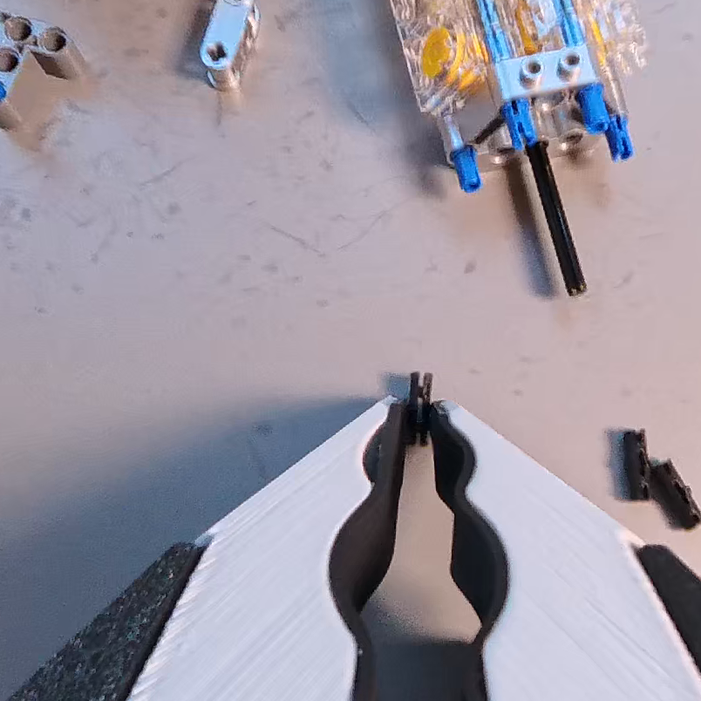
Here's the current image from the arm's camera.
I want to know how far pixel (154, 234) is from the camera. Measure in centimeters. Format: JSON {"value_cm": 17.4}
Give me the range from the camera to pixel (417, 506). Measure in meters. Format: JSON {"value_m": 0.149}
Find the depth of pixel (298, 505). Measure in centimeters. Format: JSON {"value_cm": 10.3}
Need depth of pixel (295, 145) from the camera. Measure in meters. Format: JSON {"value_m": 0.179}
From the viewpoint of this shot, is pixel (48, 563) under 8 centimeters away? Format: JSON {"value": false}
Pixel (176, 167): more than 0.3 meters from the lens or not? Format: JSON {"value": false}
